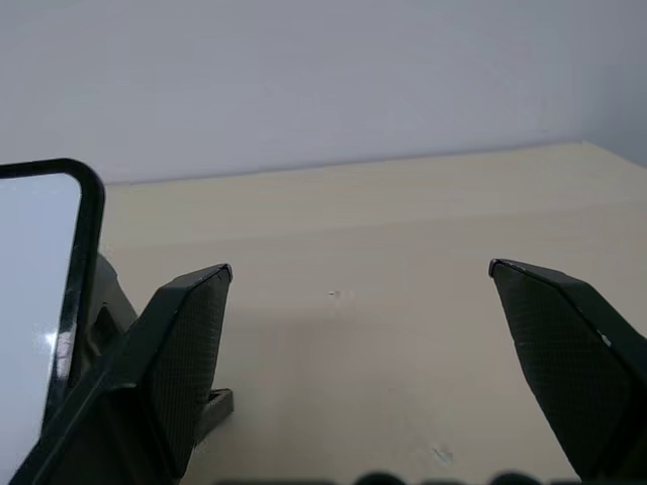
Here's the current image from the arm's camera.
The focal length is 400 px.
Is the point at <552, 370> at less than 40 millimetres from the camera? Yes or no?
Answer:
No
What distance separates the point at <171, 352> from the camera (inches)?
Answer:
2.6 inches
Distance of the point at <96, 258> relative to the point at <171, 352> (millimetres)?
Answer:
62 millimetres
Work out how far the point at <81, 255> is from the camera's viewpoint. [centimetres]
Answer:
11.1 centimetres
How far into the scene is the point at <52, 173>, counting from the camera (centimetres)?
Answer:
12.1 centimetres
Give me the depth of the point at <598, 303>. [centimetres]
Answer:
7.3 centimetres
